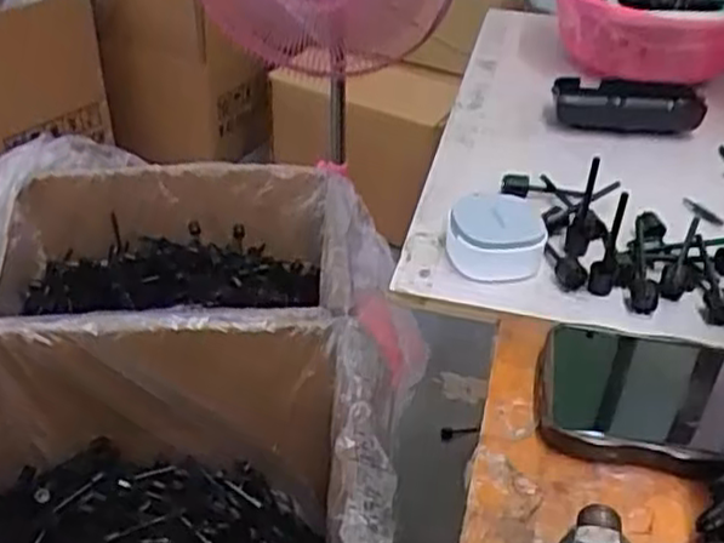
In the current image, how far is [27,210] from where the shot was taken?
3.549ft

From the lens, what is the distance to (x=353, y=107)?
5.450ft

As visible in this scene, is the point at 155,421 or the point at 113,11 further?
the point at 113,11

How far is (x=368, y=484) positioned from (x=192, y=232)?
1.790ft

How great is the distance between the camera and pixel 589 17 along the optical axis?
0.612m

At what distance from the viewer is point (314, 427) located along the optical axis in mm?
863

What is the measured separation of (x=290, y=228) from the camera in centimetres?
113.5

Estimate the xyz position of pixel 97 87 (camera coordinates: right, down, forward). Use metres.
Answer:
(-0.607, -0.421, 1.846)

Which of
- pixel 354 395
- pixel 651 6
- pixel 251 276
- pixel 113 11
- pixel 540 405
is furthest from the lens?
pixel 113 11

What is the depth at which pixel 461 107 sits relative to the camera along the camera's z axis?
24.95 inches

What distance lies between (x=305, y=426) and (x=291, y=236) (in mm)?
351

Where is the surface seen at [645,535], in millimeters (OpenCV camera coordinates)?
(116, 108, 331)

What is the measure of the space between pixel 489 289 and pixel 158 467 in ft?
1.890

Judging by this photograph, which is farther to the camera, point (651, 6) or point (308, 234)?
point (308, 234)

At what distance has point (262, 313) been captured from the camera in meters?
0.834

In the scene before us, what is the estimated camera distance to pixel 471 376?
139.0cm

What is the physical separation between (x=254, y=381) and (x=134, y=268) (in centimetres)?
34.3

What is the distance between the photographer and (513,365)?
0.404 meters

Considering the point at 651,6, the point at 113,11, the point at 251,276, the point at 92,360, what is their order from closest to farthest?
the point at 651,6, the point at 92,360, the point at 251,276, the point at 113,11

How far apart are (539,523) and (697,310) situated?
18.9 centimetres

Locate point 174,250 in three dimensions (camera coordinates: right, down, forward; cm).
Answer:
(-25.6, -2.9, 109.7)

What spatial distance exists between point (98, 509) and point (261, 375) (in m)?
0.230

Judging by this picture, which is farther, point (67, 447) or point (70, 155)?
point (70, 155)
